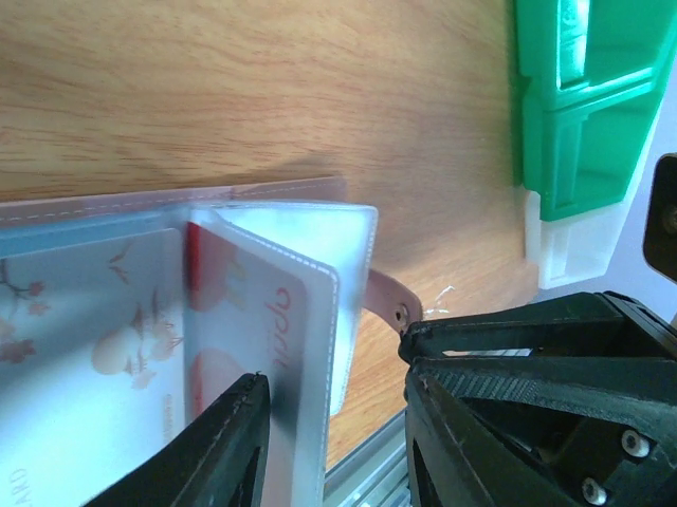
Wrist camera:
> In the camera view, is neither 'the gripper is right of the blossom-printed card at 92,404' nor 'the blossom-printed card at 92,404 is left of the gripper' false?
Yes.
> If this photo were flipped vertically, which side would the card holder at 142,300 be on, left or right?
Left.
